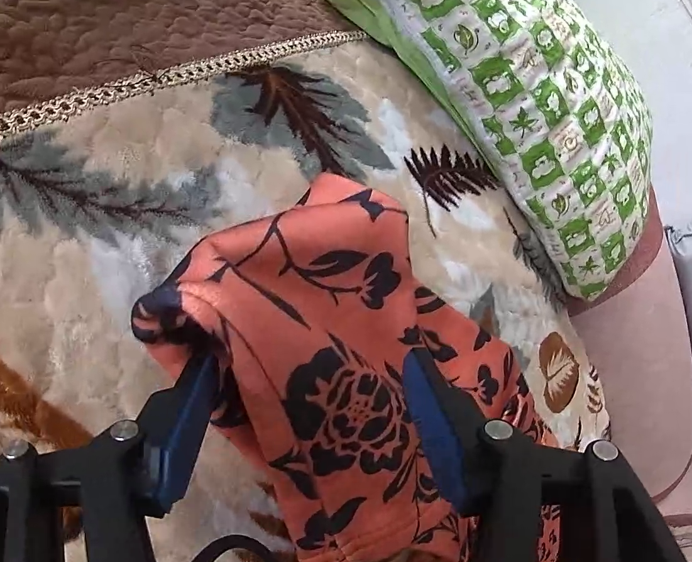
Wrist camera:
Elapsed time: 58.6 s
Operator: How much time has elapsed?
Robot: The elapsed time is 58.6 s.
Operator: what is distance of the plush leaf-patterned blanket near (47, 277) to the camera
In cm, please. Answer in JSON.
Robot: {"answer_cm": 11.1}
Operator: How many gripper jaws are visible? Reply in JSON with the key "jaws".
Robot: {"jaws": 2}
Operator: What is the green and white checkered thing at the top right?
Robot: A pillow
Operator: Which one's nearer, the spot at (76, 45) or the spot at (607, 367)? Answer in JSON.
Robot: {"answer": "spot at (76, 45)"}
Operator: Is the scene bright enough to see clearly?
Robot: Yes, the scene is well lit and the objects are easy to make out.
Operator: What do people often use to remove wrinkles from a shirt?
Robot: A clothes iron
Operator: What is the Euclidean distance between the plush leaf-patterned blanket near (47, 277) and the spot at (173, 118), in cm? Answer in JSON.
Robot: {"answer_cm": 10.3}
